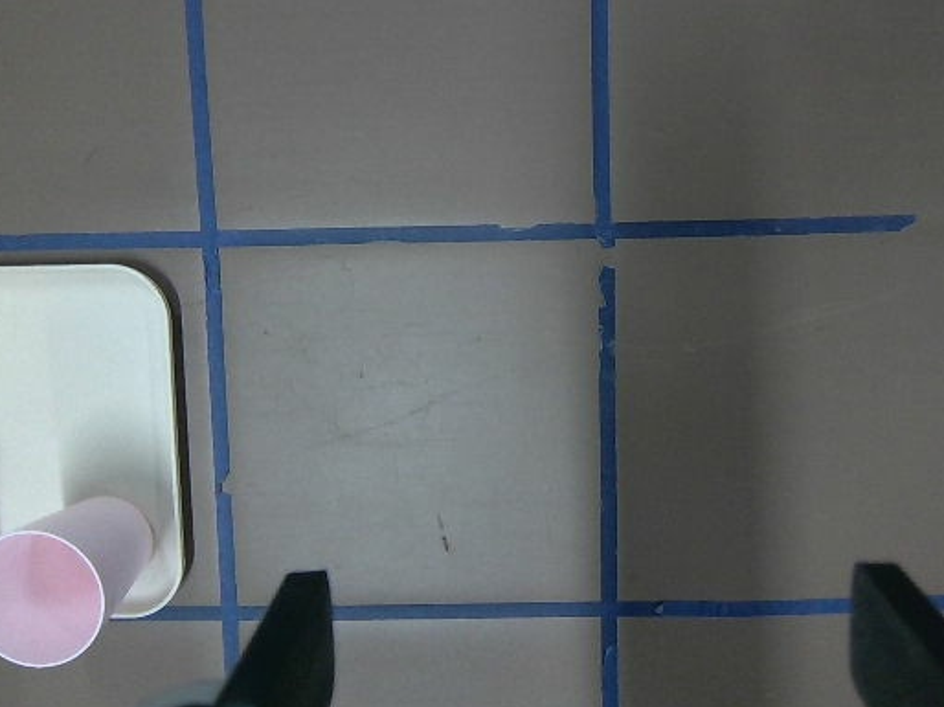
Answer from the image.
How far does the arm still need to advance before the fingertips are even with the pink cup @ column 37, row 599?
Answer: approximately 29.0 centimetres
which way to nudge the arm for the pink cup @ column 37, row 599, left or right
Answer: left
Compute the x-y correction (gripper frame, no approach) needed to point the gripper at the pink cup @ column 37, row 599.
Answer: 28.1 centimetres to the left, 15.3 centimetres down
